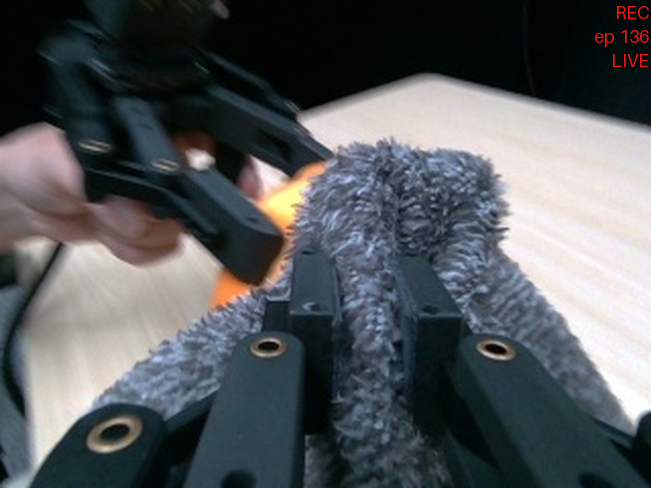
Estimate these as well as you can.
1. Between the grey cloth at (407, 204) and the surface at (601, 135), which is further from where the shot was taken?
The surface at (601, 135).
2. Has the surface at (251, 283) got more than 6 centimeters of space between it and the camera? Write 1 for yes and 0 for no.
1
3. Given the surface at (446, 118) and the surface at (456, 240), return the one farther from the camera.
The more distant is the surface at (446, 118).
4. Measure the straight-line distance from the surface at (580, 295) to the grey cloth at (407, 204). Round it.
Around 24 centimeters, point to point.
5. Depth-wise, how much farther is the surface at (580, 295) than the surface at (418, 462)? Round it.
Looks like 22 centimeters.
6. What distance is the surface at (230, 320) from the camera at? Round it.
Roughly 9 centimeters from the viewpoint.
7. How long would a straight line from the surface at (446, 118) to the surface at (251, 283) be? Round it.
About 47 centimeters apart.
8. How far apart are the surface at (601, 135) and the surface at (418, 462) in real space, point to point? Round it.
Looks like 51 centimeters.
